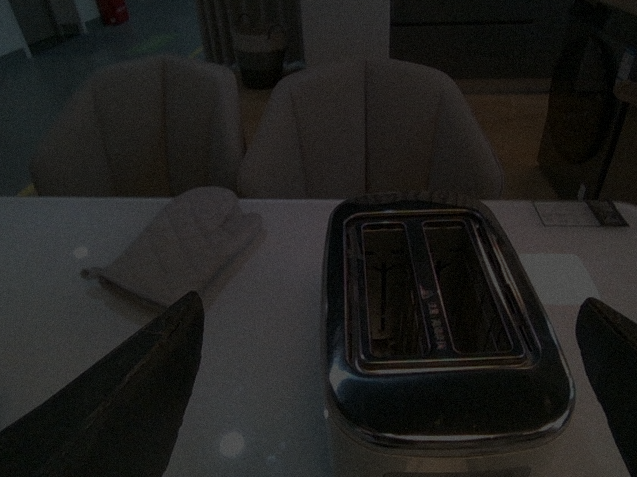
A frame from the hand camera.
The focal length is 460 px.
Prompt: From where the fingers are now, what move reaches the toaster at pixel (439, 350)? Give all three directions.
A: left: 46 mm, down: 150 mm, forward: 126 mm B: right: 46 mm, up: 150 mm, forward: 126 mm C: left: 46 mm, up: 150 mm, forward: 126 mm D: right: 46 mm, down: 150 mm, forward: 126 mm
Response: D

